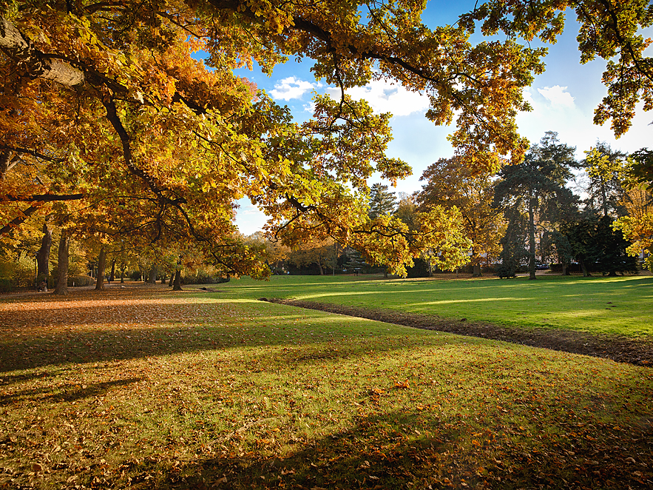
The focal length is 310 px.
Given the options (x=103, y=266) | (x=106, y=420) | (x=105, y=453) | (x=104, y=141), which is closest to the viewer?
(x=105, y=453)

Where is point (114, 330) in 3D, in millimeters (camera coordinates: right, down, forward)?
(-6689, 2700, 10038)

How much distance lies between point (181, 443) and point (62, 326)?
9642 mm

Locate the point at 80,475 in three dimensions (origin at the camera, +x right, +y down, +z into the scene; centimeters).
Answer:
(-240, 226, 312)

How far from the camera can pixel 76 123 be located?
335 inches

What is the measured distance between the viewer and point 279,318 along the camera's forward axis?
1309 centimetres

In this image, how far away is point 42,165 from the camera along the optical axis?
59.9 feet

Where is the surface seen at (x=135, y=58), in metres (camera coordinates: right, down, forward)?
(-3.12, -3.06, 5.21)

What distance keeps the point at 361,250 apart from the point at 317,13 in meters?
4.04

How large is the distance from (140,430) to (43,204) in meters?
14.7

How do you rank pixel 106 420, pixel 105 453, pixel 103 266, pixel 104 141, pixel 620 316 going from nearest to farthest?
pixel 105 453
pixel 106 420
pixel 104 141
pixel 620 316
pixel 103 266

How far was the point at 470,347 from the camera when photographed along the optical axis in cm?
825

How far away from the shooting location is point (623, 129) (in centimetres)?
565

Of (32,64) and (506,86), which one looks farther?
(506,86)

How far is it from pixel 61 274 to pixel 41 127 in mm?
17537

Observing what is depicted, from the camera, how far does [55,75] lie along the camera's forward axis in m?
4.77

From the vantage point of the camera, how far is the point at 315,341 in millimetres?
8869

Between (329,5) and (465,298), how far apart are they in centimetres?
1768

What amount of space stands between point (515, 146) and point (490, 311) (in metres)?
10.0

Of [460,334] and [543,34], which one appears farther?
[460,334]

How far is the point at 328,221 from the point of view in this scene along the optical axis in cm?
542

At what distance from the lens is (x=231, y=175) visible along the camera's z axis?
4.78m
